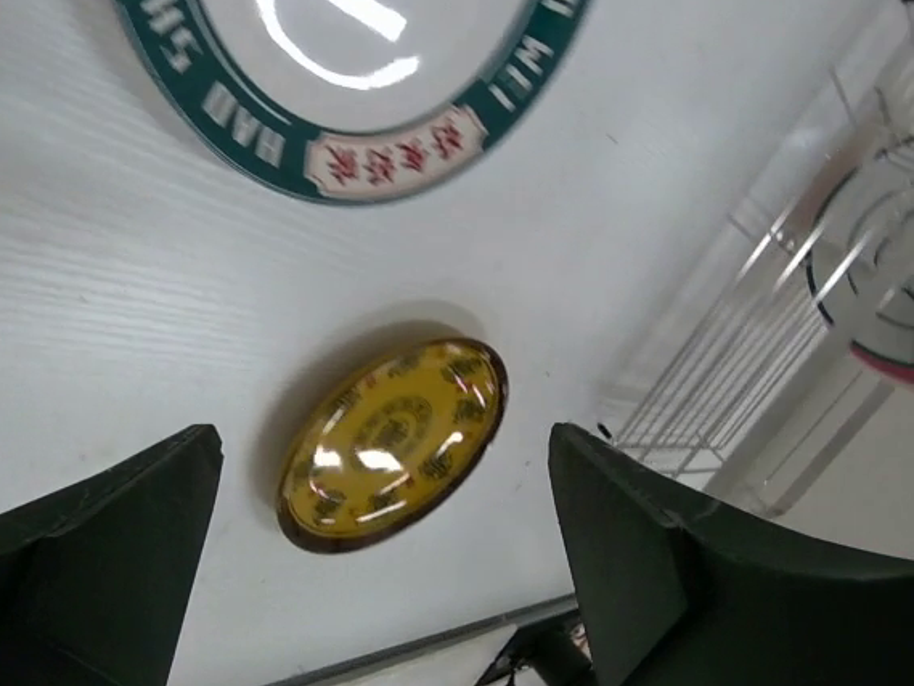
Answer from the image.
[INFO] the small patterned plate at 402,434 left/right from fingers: 0.5 cm to the right
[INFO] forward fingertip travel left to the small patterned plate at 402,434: 11.4 cm
